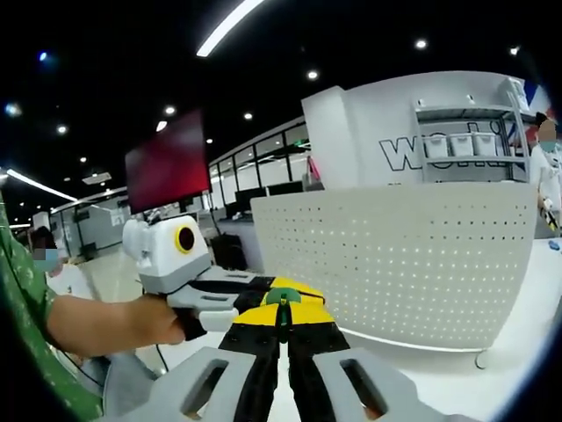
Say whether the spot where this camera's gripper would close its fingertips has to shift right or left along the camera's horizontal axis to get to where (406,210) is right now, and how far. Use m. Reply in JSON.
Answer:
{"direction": "right", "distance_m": 0.195}

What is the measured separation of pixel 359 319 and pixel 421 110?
2.085m

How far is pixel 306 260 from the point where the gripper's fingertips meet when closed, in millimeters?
334

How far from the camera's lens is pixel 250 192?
3.030 meters

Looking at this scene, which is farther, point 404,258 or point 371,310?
point 371,310

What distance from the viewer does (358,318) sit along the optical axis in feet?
1.238

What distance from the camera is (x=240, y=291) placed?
0.162 metres

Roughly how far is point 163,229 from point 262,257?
1.515ft

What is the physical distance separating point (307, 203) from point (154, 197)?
72.4cm

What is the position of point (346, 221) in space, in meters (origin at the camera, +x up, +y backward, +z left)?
(-0.007, -0.353, -0.124)

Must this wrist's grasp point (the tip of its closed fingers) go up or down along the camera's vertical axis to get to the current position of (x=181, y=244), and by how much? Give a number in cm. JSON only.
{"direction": "up", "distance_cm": 3.0}

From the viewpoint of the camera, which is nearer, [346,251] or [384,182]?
[346,251]

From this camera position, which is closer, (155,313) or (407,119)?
(155,313)

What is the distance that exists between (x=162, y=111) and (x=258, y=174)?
292.2 centimetres

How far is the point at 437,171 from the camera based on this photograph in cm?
174.8

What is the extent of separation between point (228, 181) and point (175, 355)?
18.473ft

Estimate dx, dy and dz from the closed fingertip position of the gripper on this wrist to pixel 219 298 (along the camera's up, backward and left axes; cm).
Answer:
(-1.2, -0.9, 6.4)

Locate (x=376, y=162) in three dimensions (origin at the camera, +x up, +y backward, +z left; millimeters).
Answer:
(801, -2377, -1343)

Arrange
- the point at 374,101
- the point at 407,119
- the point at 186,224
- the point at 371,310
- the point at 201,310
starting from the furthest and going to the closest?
1. the point at 374,101
2. the point at 407,119
3. the point at 371,310
4. the point at 186,224
5. the point at 201,310

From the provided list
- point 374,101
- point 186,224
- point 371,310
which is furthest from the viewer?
point 374,101

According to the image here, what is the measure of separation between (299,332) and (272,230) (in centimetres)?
44.4

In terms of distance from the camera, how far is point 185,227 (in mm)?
160

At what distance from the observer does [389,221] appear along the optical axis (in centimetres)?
29.2

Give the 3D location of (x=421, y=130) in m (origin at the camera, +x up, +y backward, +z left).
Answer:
(1.159, -1.772, -1.833)

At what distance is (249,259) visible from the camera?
261.7 cm

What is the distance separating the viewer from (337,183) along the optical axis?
2629 millimetres

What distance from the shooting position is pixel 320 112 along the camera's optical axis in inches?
98.21
